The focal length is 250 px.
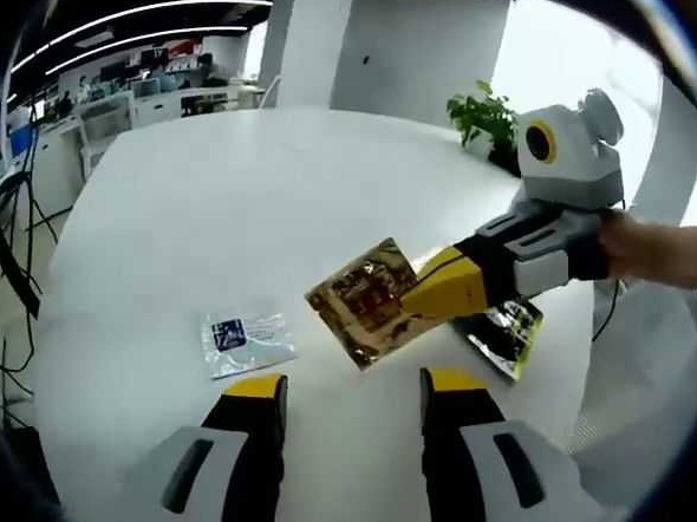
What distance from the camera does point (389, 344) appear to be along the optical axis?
14.7 cm

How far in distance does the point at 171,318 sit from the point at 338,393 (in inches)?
5.29

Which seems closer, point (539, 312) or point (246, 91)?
point (539, 312)

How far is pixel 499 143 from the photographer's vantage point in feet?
2.88

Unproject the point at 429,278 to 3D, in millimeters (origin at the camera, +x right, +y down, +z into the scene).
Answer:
(45, 10, 134)

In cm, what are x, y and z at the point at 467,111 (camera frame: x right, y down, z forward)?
(51.1, -63.7, 84.4)

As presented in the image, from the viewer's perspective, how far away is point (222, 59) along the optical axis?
3.46 meters

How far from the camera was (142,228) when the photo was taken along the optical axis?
21.3 centimetres

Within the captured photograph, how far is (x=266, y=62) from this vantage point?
207.9 centimetres

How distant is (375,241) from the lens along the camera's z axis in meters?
0.28

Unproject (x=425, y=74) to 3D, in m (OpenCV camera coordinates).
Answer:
(0.882, -2.094, 2.152)

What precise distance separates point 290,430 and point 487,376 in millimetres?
157

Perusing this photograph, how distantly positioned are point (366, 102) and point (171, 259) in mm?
3411

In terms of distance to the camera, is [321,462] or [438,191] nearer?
[321,462]

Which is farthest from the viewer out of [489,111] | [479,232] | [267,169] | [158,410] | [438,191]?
[489,111]

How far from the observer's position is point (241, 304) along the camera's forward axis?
0.18 metres

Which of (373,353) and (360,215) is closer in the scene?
(373,353)

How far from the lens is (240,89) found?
1808mm

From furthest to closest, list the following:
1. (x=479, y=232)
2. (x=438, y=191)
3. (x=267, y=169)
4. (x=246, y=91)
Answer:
(x=246, y=91)
(x=438, y=191)
(x=267, y=169)
(x=479, y=232)

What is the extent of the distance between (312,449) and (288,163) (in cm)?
41.2

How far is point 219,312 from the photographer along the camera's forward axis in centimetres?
16.9

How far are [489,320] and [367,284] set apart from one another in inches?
6.00

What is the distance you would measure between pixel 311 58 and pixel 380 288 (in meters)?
2.96
